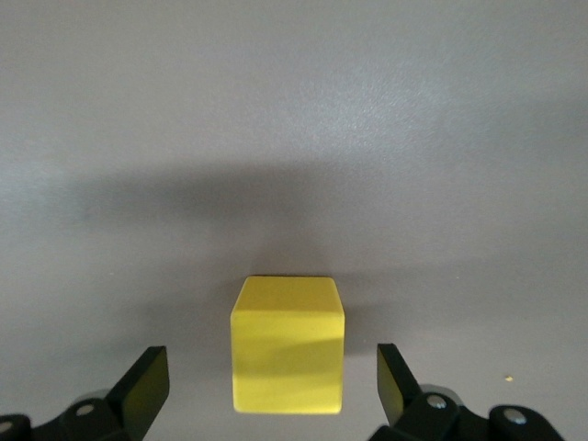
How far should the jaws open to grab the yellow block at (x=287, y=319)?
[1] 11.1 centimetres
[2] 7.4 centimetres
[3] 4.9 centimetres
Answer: 3
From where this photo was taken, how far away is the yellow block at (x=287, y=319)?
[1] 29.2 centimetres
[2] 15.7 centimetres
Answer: 2
